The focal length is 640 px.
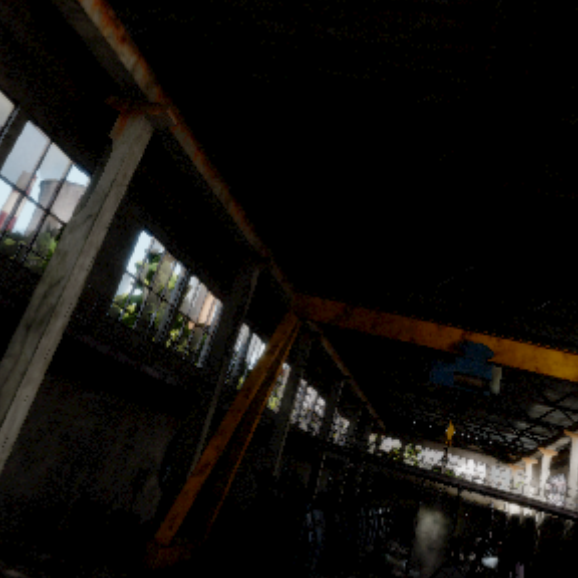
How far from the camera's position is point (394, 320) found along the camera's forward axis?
17.3m

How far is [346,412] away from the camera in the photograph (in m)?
59.8

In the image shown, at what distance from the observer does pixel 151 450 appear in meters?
22.4

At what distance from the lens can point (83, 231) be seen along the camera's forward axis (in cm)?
1062

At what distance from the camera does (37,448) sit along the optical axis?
53.7ft

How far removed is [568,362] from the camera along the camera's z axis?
16089mm

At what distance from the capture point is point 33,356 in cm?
1016

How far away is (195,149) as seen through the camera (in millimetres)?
13242
